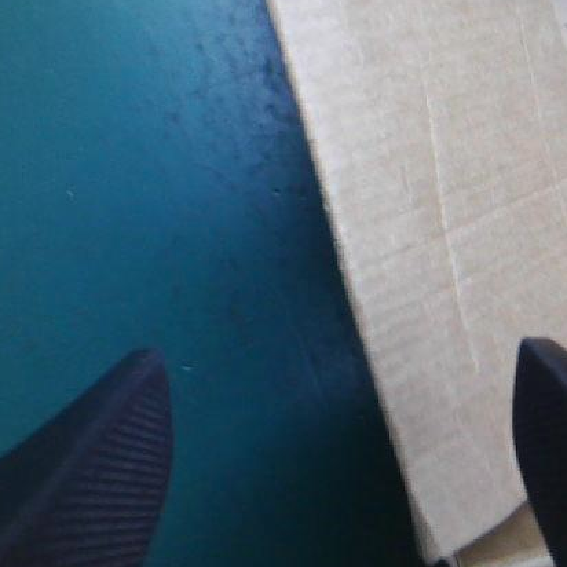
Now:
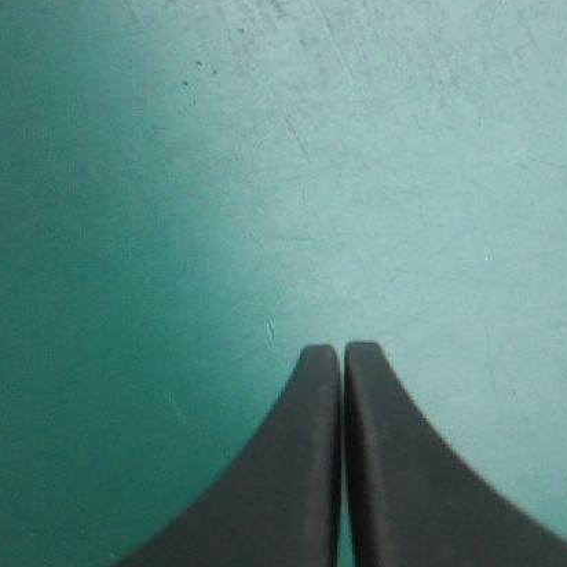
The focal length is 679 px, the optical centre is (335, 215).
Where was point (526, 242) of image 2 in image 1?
out of view
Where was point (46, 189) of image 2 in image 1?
out of view
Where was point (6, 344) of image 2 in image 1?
out of view
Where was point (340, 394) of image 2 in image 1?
on the gripper
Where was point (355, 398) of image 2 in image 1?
on the gripper
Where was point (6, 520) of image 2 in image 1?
out of view
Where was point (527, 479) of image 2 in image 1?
out of view
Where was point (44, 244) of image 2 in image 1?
out of view
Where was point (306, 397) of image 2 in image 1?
on the gripper
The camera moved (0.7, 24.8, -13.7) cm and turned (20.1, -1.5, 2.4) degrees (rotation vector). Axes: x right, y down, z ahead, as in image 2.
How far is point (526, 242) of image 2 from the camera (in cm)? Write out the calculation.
Match in image 1: out of view, so can't triangulate
Estimated depth ≈ 33.3 cm
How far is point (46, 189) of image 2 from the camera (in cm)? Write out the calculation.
Match in image 1: out of view, so can't triangulate
Estimated depth ≈ 34.2 cm
